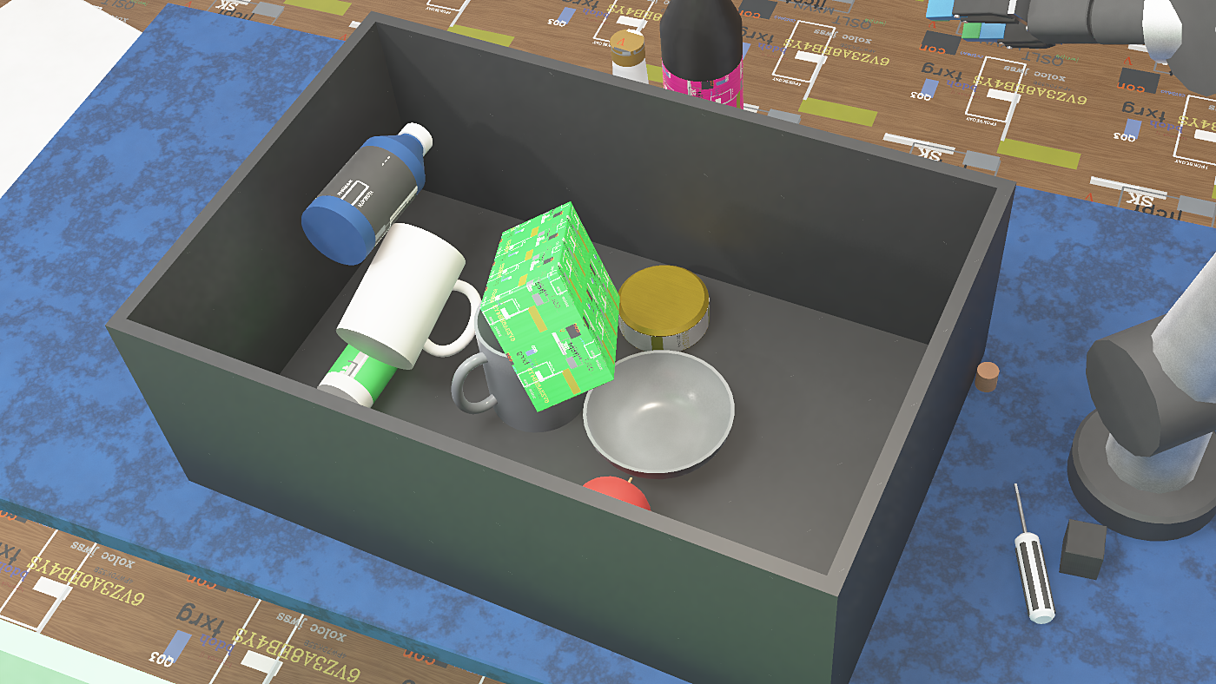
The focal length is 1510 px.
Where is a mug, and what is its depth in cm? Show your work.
Pixel: (406, 299)
Edge pixels: (388, 364), (450, 246)
Span in the image = sqrt((450 - 388)**2 + (364 - 246)**2) = 133 px
Real span ~ 11.7 cm
Distance from the camera = focal length * real span / span in the image = 1510 * 11.7 / 133 = 132.8 cm
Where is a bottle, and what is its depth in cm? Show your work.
Pixel: (367, 195)
Edge pixels: (344, 165), (401, 214)
Span in the image = sqrt((401 - 344)**2 + (214 - 165)**2) = 75 px
Real span ~ 6.3 cm
Distance from the camera = focal length * real span / span in the image = 1510 * 6.3 / 75 = 126.8 cm
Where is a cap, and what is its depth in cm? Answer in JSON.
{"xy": [987, 377], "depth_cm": 131.8}
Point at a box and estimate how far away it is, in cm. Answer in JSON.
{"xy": [553, 307], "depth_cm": 109.7}
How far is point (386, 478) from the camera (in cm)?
115.0
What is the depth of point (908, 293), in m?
1.327
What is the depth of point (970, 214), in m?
1.220
